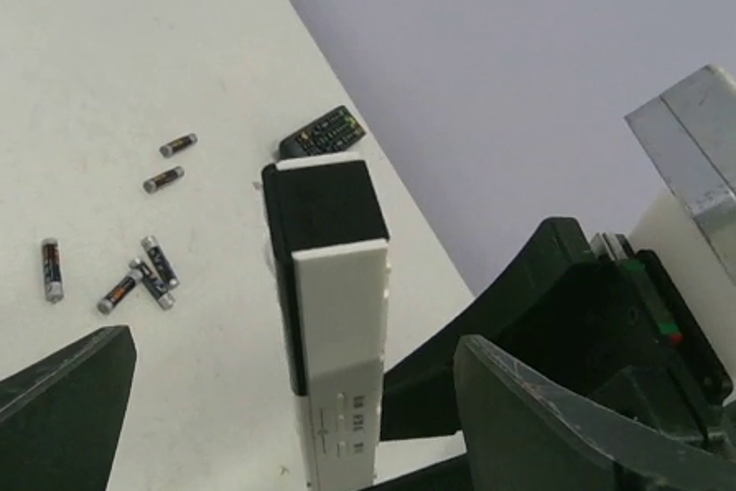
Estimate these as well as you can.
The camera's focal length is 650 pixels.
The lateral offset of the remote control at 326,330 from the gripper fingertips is 0.3 inches right.
